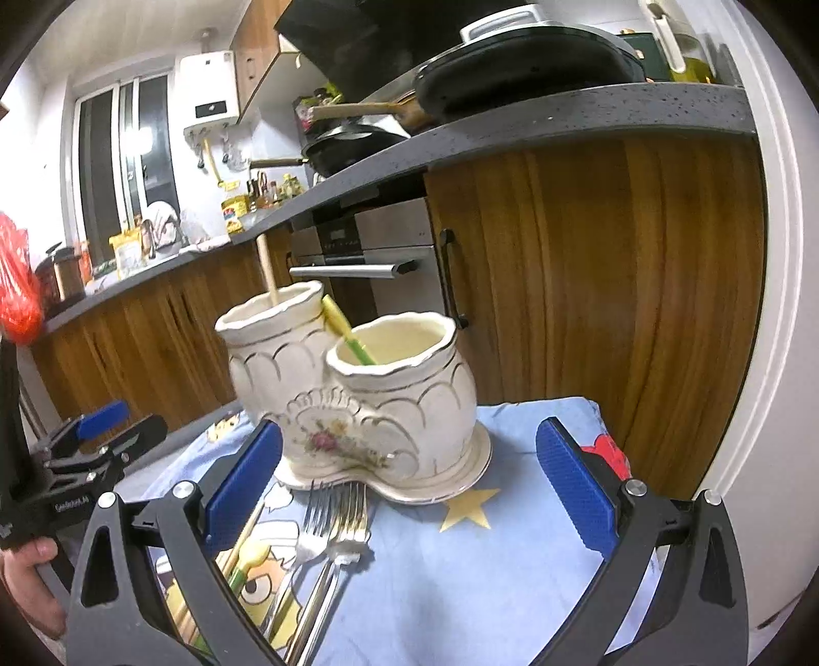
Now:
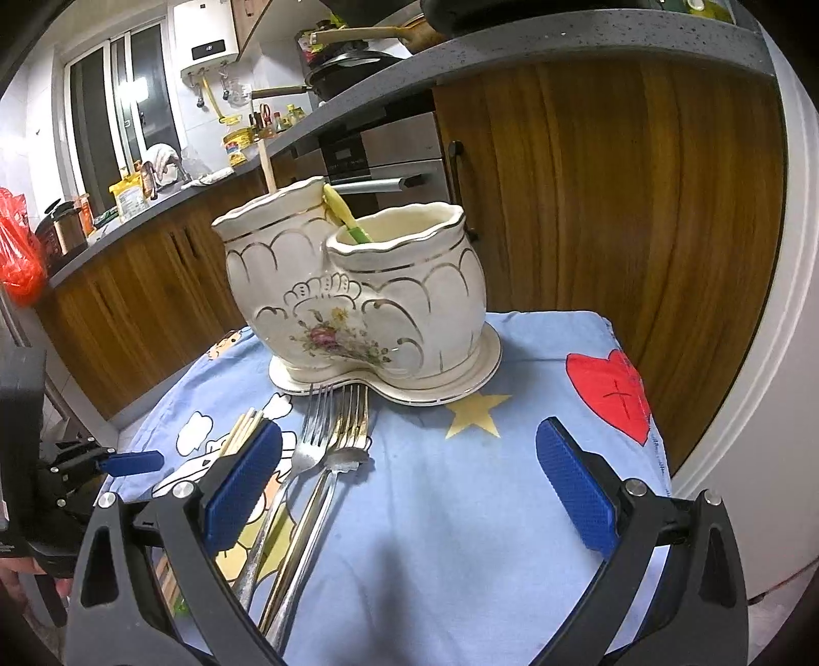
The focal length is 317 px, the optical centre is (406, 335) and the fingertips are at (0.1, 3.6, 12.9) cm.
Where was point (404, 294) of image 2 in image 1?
[401, 412]
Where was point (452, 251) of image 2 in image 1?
[445, 369]
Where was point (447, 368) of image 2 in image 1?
[440, 470]
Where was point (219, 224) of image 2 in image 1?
[223, 331]
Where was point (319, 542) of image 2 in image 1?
[325, 623]
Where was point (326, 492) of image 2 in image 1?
[330, 579]
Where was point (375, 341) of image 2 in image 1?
[374, 451]
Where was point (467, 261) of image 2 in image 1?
[458, 375]
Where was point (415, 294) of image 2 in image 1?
[411, 412]
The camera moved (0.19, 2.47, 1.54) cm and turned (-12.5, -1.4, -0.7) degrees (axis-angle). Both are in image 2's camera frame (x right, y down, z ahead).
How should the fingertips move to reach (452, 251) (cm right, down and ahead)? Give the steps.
In image 1: (445, 369)
Lens distortion: too large to triangulate
Depth ~ 15.8 cm
Right of the camera ~ 2.4 cm
Down from the camera ~ -4.3 cm
Offset = (right, down, depth) - fingertips = (2.4, -4.3, 15.8) - (0.1, 3.6, 12.9) = (2.3, -7.9, 2.9) cm
Between the fingers? no
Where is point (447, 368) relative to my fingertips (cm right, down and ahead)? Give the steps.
In image 1: (440, 470)
Lens distortion: too large to triangulate
Depth ~ 18.8 cm
Right of the camera = (x - centre x) * depth / focal length = (447 - 406) * 18.8 / 317 = 2.4 cm
Down from the camera = (y - centre y) * depth / focal length = (368 - 335) * 18.8 / 317 = 2.0 cm
Offset = (right, down, depth) - fingertips = (2.4, 2.0, 18.8) - (0.1, 3.6, 12.9) = (2.3, -1.6, 5.9) cm
Between the fingers? no
